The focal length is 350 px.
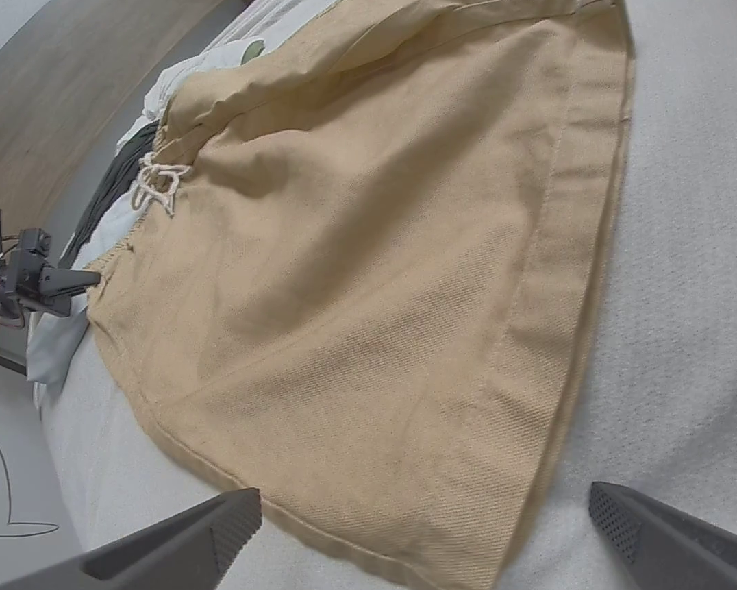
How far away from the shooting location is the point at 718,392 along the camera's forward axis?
5.1cm

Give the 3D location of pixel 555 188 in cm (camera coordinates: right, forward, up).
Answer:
(5.6, 9.7, 3.4)

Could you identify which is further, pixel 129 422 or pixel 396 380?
pixel 129 422

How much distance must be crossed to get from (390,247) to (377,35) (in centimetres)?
13.1

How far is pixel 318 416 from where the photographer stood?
0.379 feet

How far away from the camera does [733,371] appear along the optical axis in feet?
0.16

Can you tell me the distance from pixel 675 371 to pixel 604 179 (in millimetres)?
59

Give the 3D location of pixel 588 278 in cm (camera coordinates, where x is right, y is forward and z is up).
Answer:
(5.6, 8.0, 0.5)

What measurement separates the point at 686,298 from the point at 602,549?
6.1 cm

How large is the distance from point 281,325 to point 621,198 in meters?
0.13

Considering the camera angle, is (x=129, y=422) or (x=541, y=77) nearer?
(x=541, y=77)

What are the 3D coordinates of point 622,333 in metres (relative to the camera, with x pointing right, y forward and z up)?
(0.059, 0.070, -0.009)

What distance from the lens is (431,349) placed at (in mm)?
101

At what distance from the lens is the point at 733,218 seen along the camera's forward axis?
60mm

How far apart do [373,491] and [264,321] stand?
8.9 cm

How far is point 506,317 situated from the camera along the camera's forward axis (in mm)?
90

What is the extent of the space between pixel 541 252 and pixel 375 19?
166 millimetres

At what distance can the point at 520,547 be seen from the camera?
0.06m

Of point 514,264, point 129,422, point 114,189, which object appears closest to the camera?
point 514,264

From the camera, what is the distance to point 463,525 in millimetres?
72

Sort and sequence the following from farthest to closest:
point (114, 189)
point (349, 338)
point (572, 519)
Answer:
point (114, 189) > point (349, 338) > point (572, 519)

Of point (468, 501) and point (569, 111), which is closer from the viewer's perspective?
point (468, 501)

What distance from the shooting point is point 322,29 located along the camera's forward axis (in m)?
0.20
